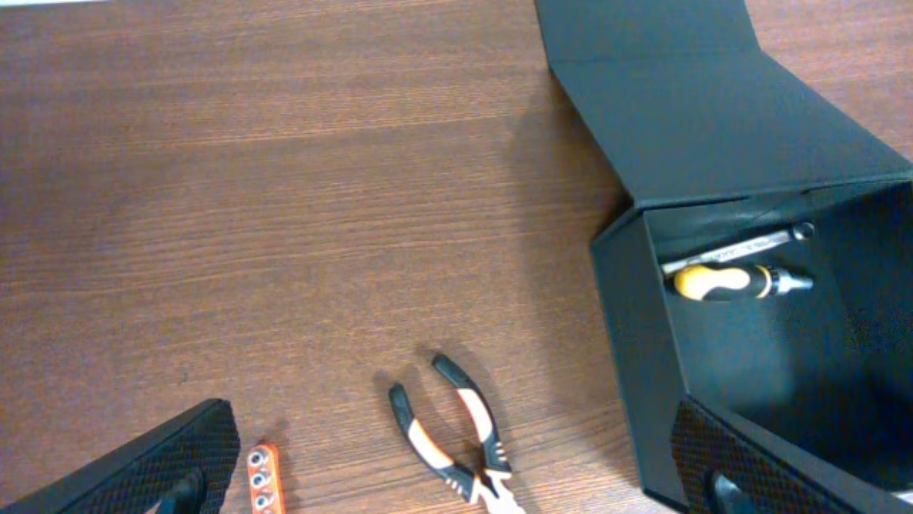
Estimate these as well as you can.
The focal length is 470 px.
The left/right gap between the gripper fingers and the orange-and-black pliers at pixel [474, 486] measures 1.1 cm right.
To aim the arm at the lid at pixel [715, 129], jog it 19.1 cm right and 0.8 cm up.
Measured left/right from the fingertips, the yellow-black screwdriver at pixel [708, 283] sits 18.0 cm right.
